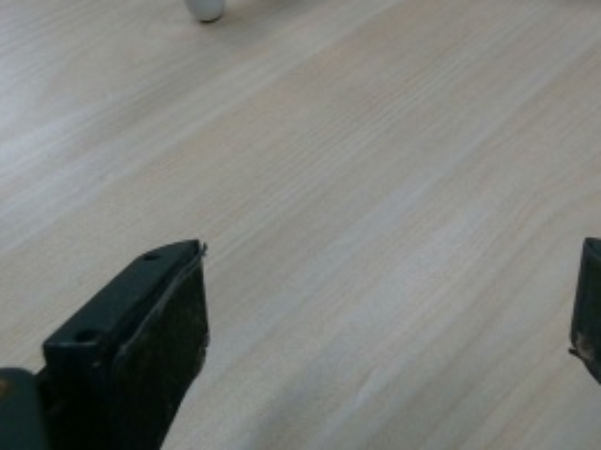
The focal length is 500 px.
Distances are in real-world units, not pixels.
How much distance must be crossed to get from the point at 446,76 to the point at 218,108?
91mm

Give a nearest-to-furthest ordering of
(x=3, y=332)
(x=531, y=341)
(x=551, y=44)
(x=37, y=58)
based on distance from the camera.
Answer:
1. (x=531, y=341)
2. (x=3, y=332)
3. (x=551, y=44)
4. (x=37, y=58)

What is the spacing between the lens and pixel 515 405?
120 mm

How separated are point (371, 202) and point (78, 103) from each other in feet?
0.412

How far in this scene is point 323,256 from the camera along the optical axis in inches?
5.97

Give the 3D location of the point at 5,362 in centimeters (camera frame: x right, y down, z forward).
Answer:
(-8.0, 3.8, 14.4)

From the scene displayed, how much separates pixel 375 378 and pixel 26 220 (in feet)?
0.413

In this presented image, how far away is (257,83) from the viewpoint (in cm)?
20.3

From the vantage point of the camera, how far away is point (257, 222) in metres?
0.162

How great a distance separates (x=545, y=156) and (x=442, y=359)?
8.4cm

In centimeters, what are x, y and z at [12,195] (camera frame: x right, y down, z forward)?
(-9.8, -1.0, 18.1)

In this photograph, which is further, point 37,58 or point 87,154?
point 37,58

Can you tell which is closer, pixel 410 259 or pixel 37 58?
pixel 410 259

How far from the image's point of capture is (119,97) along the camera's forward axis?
20.6 cm

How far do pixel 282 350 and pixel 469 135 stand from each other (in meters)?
0.100

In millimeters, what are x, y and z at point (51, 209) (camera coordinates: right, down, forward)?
(-83, -5, 175)

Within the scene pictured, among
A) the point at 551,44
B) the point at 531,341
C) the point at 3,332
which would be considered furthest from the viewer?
the point at 551,44

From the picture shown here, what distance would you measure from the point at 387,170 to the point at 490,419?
0.085 meters

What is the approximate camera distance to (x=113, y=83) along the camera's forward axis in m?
0.212

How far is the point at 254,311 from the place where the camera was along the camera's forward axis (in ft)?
0.472

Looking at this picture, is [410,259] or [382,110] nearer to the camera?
[410,259]

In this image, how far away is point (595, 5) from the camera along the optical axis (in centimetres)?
21.1

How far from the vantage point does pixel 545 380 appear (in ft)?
0.400
